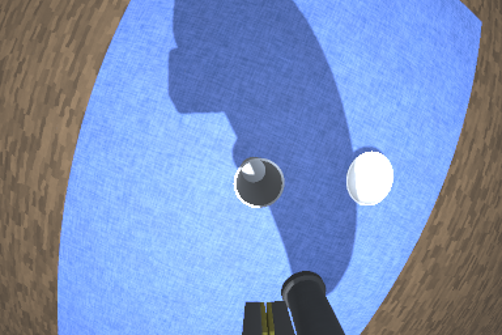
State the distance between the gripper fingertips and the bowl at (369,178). The gap is 40.4cm.
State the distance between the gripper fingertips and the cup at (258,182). The gap is 32.6cm.
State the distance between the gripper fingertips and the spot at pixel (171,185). The gap is 35.8cm.
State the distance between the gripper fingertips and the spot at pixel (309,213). The gap is 36.0cm.
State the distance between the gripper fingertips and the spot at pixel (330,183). The gap is 36.9cm.
